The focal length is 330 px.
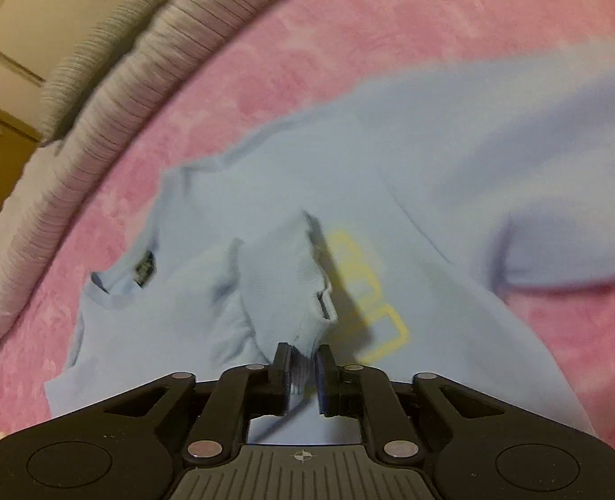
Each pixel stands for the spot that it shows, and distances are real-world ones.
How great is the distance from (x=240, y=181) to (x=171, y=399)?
19.4 centimetres

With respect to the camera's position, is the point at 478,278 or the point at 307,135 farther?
the point at 307,135

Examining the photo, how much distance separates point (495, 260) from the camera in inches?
5.06

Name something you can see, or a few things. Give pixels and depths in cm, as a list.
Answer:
- light blue sweatshirt (392, 240): 16.2 cm

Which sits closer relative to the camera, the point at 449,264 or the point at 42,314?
the point at 449,264

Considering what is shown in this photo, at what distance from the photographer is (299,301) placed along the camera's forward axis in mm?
146

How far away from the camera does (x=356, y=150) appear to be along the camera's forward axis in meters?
0.19

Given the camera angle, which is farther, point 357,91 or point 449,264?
point 357,91

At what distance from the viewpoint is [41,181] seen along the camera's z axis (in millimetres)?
447

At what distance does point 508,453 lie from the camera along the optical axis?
0.05m

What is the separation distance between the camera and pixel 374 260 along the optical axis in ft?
0.54

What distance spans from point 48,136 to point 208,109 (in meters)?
0.37

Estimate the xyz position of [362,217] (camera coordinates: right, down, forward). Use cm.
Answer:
(3.0, -1.8, 17.6)

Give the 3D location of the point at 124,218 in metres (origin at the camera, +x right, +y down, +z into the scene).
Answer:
(-0.221, -0.041, 0.351)

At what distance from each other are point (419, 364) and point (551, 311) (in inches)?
2.49

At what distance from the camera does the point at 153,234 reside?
0.28 metres

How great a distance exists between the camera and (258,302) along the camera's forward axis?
0.16m

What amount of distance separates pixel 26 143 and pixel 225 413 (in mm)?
2255
